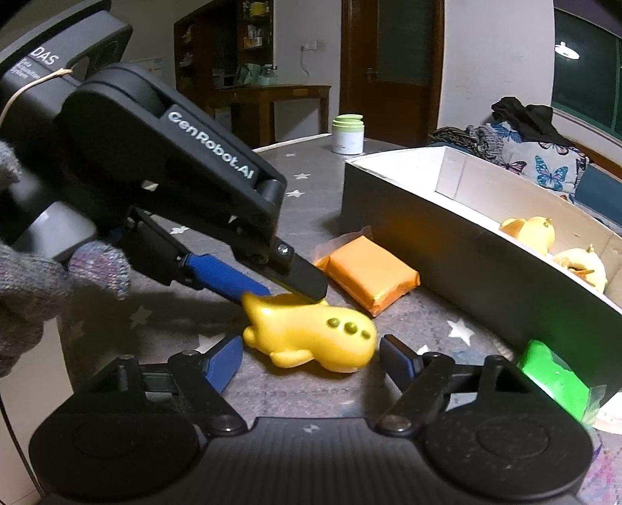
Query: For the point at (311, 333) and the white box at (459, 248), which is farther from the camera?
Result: The white box.
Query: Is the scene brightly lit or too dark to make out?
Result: Brightly lit
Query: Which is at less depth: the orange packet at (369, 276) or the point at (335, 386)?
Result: The point at (335, 386).
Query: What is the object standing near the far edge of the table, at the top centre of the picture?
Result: It is a small white jar or bottle with a green lid.
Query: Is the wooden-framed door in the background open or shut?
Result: Shut
